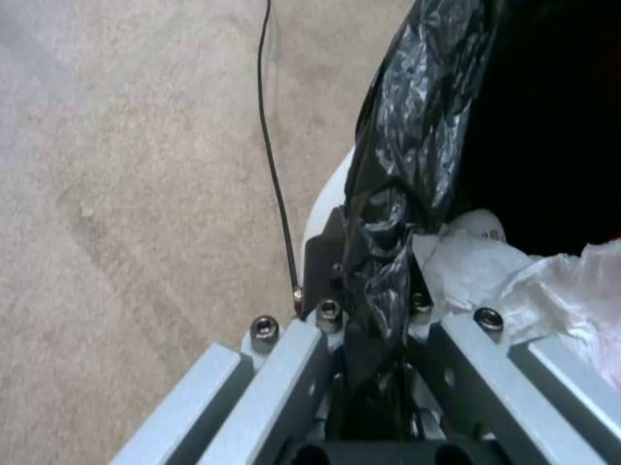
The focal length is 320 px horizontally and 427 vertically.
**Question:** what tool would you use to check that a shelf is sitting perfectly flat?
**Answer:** a spirit level

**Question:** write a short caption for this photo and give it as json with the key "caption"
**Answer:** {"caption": "a robot gripper at the edge of a bin lined with a black plastic bag"}

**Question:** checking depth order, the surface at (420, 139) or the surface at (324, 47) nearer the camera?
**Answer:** the surface at (420, 139)

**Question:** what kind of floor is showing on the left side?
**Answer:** it's a beige, speckled floor that looks like carpet.

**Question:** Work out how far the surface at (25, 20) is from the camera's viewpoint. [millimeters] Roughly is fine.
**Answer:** about 690 mm

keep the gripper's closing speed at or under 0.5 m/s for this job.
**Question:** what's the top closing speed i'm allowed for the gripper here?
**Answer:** the gripper can close at up to 0.5 m/s.

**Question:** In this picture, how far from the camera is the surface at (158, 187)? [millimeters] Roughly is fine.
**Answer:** about 444 mm

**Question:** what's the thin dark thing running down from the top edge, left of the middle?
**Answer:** a thin black wire or cable

